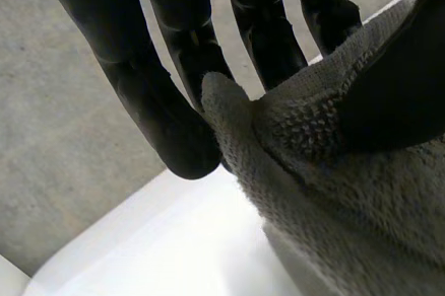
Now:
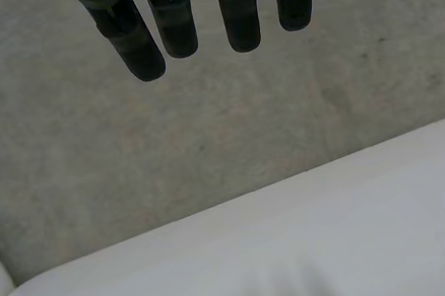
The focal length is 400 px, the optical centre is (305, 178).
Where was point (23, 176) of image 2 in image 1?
out of view
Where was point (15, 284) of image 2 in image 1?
[29, 274]
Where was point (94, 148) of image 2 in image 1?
[67, 88]
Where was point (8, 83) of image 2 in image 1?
out of view
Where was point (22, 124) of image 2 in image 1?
out of view
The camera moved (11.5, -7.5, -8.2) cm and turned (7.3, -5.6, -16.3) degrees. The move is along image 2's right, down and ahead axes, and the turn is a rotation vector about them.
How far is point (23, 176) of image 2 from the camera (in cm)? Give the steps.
Match in image 1: out of view, so can't triangulate
Depth by eye ~ 61.2 cm
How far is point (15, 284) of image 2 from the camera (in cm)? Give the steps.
Match in image 1: (29, 274)
Lens distortion: small
With the camera's turn undone = (29, 274) rotated by (-7.3, 5.6, 16.3) degrees = (55, 247)
Shift in x = 55 - 15 = 40 px
Pixels from centre = 55 - 305 = -250 px
Depth = (focal length * move right - pixels from centre * move ahead) / shift = (400 * 11.5 - (-250) * (-8.2)) / 40 = (4600 - 2050) / 40 = 2550 / 40 = 63.8 cm
